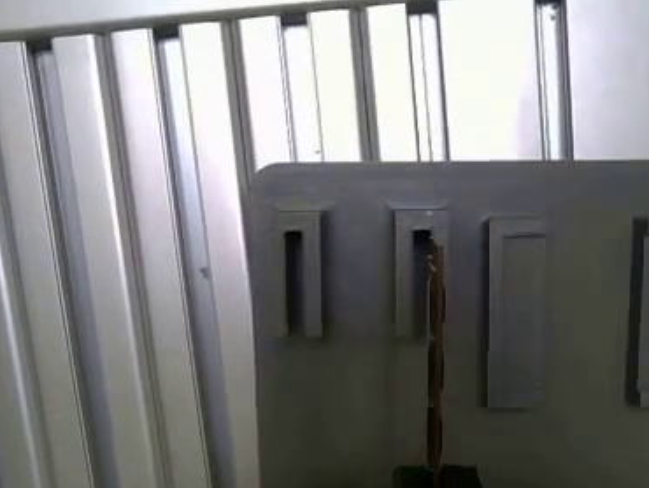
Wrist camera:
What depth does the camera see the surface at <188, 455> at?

About 23.1 cm

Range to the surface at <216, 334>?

About 22.9 cm

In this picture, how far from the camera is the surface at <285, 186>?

About 21.4 cm

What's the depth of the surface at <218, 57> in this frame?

About 22.2 cm

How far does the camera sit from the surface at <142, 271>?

About 22.9 cm

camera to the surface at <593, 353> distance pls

About 21.0 cm

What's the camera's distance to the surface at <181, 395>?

About 23.0 cm

